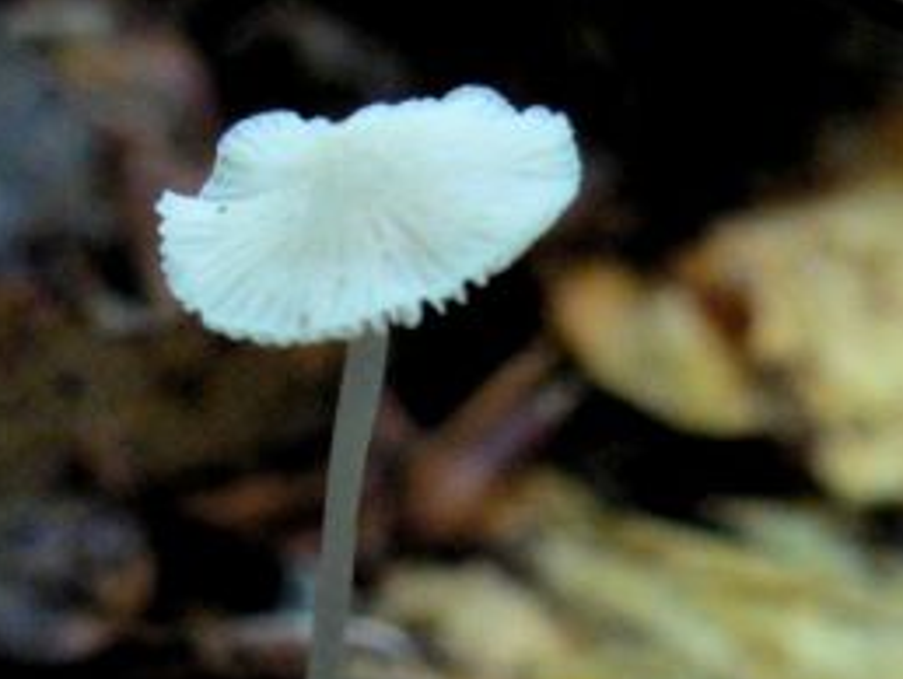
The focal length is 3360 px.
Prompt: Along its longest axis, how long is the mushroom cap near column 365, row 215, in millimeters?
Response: about 15 mm

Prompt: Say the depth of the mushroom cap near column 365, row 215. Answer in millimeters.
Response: about 117 mm

